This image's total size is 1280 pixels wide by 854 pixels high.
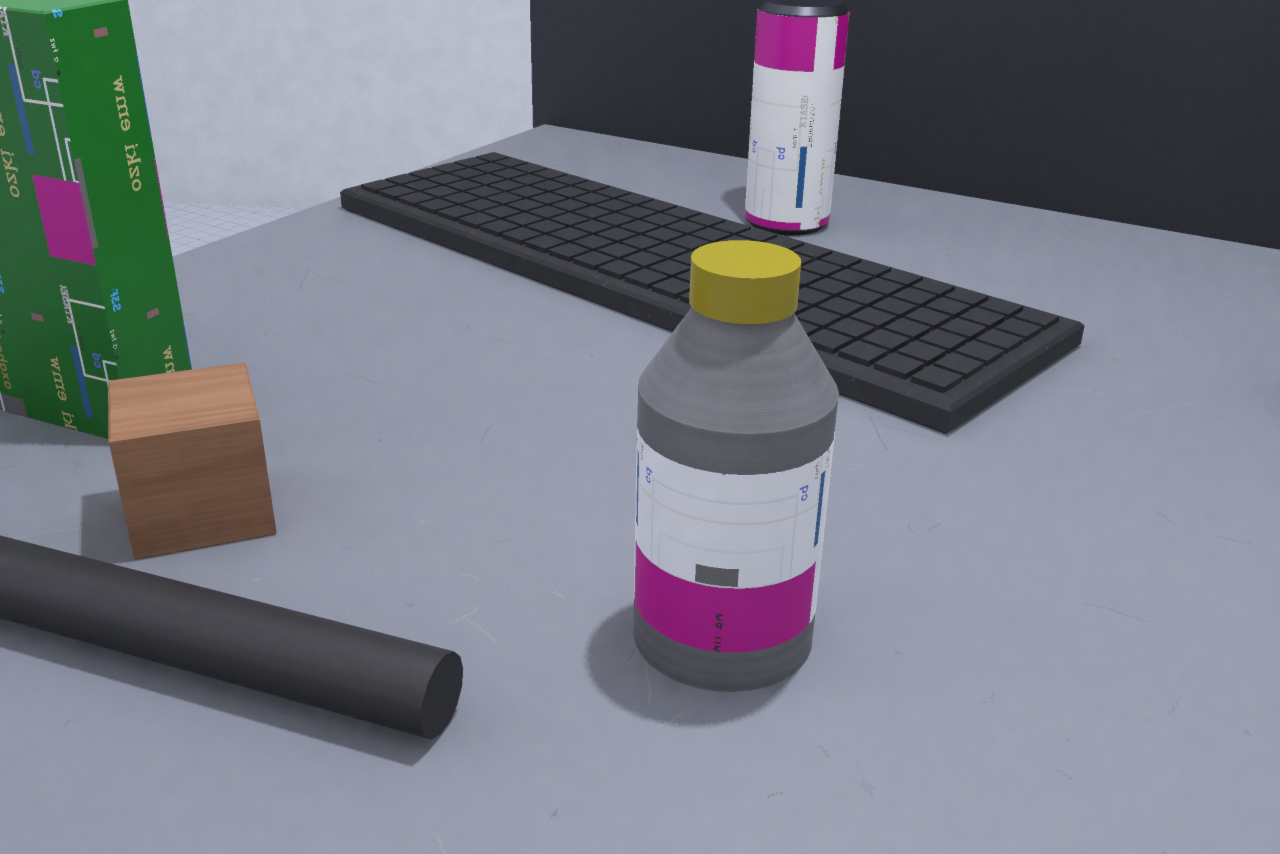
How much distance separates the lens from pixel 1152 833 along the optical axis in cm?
31.5

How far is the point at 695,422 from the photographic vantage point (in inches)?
12.72

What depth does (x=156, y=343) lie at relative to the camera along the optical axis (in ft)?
1.601

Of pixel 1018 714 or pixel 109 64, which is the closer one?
pixel 1018 714

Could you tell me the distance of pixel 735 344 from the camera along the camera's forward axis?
32.2 cm

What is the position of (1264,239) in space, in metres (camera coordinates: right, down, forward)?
(0.381, -0.114, 0.731)

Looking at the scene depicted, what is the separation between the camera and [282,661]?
1.114ft

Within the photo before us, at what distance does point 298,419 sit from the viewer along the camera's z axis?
1.678ft

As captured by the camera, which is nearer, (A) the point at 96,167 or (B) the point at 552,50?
(A) the point at 96,167

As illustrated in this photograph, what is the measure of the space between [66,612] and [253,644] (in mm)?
66

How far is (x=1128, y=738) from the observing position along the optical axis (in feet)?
1.138

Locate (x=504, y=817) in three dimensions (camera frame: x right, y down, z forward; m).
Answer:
(-0.036, 0.103, 0.316)

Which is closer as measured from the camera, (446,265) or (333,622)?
(333,622)

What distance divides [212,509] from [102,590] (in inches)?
2.46

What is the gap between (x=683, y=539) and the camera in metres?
0.341

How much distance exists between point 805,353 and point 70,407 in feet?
1.063
